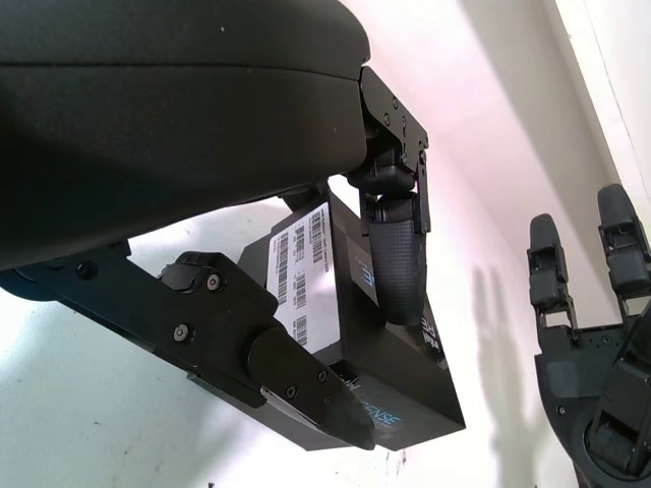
depth of the surface at (571, 356)
(Unit: inches) Digits only. 11.0
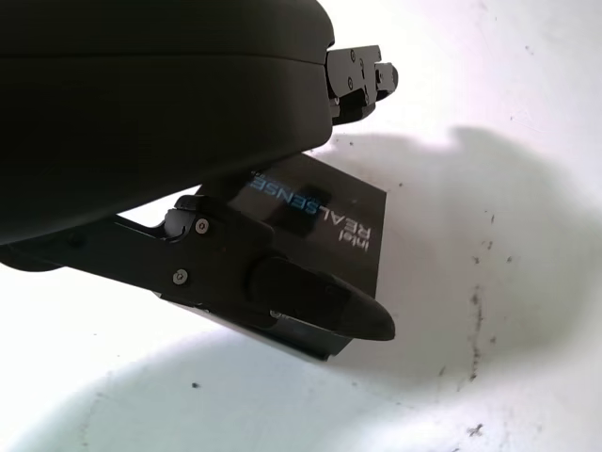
depth of the surface at (463, 138)
(Unit: inches) Digits only. 11.8
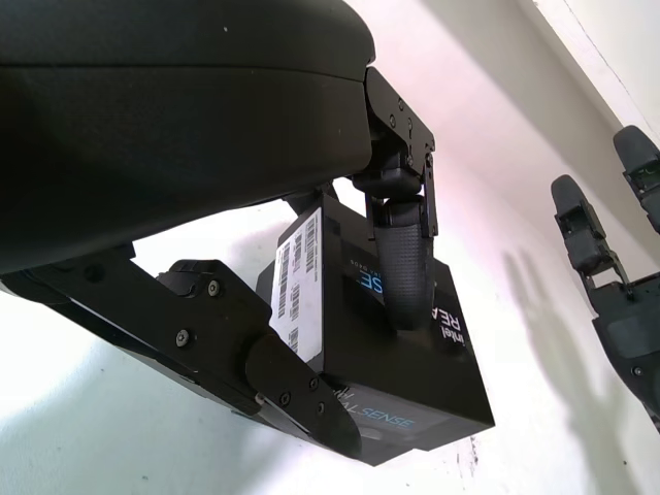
depth of the surface at (636, 289)
(Unit: inches) Digits only. 11.0
